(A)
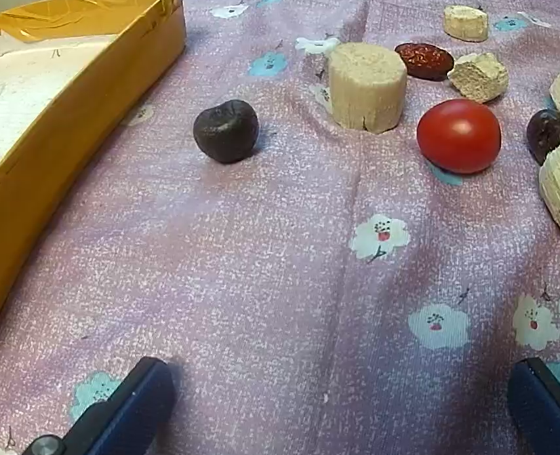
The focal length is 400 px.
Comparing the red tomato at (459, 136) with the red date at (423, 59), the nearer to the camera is the red tomato.
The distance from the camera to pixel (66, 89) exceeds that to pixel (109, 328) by 22mm.
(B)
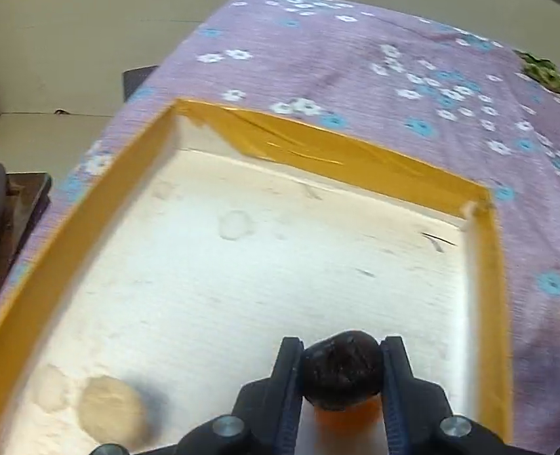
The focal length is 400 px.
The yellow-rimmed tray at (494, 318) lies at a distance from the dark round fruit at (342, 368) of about 128mm.
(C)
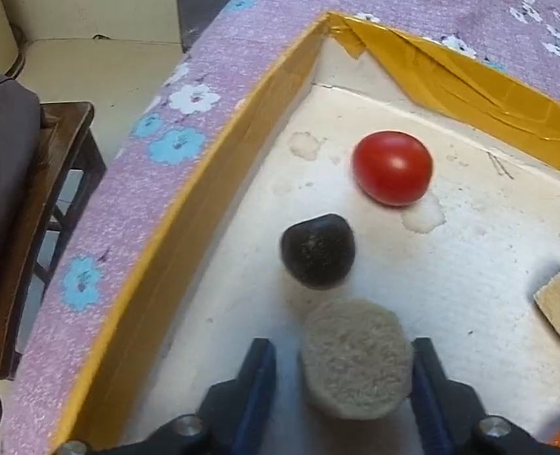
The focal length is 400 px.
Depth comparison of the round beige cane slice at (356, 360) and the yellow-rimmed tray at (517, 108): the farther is the yellow-rimmed tray.
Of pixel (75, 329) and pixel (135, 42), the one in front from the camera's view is pixel (75, 329).
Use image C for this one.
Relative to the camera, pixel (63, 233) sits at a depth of 599mm.
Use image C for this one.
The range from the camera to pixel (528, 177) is 180mm.
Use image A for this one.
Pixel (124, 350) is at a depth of 120mm.
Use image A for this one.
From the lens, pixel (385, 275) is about 123mm away.
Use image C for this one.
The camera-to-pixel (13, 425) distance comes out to 112mm.
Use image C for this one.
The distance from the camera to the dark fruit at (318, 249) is 130mm.
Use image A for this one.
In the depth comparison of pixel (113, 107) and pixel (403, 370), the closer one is pixel (403, 370).
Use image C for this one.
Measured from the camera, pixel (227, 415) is 84mm away.
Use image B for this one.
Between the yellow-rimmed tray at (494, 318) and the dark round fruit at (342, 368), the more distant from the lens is the yellow-rimmed tray.
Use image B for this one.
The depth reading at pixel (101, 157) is 285mm.
